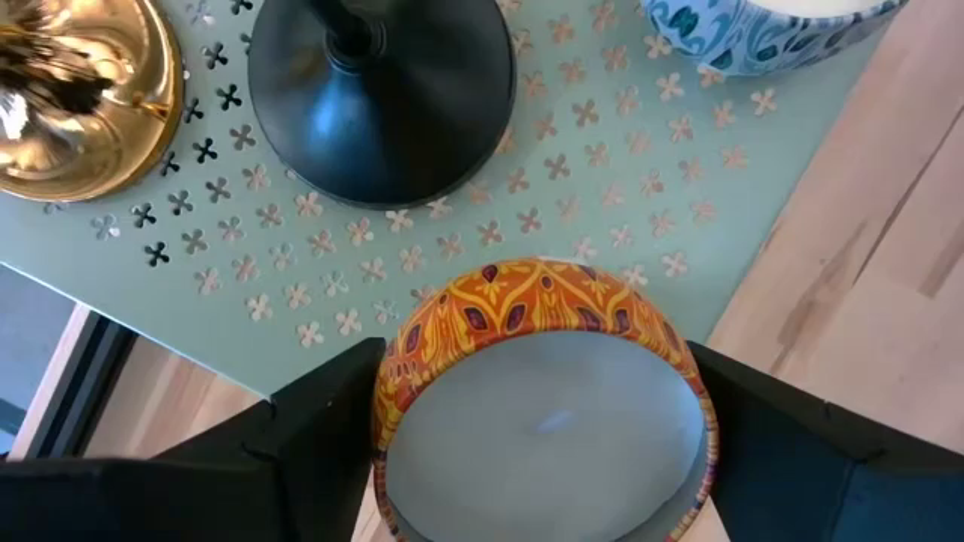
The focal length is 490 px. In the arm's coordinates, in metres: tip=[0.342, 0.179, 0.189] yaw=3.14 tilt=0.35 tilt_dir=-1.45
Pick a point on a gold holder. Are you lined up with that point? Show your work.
Gold holder: at (76, 157)
Spot straight below the gripper: (531, 360)
Gap right in the picture ~ -0.119 m
Gap up in the picture ~ 0.052 m
Picture right, in the arm's axes = (cos(yaw), sin(yaw)) = (cos(3.14), sin(3.14)) = (-1.000, 0.002)
Picture up, in the arm's axes = (-sin(yaw), cos(yaw)) = (-0.002, -1.000)
Move = gap right * picture right + gap up * picture up = -0.119 * (-1.000, 0.002) + 0.052 * (-0.002, -1.000) = (0.119, -0.052) m
Goal = tip + move = (0.342, 0.179) + (0.119, -0.052) = (0.461, 0.127) m
Length of the move = sqrt(0.119**2 + (-0.052)**2) = 0.130 m
Lined up (within 0.02 m)? 0.130 >= 0.02, so no
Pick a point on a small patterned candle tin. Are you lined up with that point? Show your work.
Small patterned candle tin: at (547, 437)
Spot straight below the gripper: (531, 360)
Gap right in the picture ~ 0.002 m
Gap up in the picture ~ -0.009 m
Picture right, in the arm's axes = (cos(yaw), sin(yaw)) = (cos(3.14), sin(3.14)) = (-1.000, 0.002)
Picture up, in the arm's axes = (-sin(yaw), cos(yaw)) = (-0.002, -1.000)
Move = gap right * picture right + gap up * picture up = 0.002 * (-1.000, 0.002) + (-0.009) * (-0.002, -1.000) = (-0.002, 0.009) m
Goal = tip + move = (0.342, 0.179) + (-0.002, 0.009) = (0.340, 0.188) m
Length of the move = sqrt((-0.002)**2 + 0.009**2) = 0.009 m
Lined up (within 0.02 m)? 0.009 < 0.02, so yes
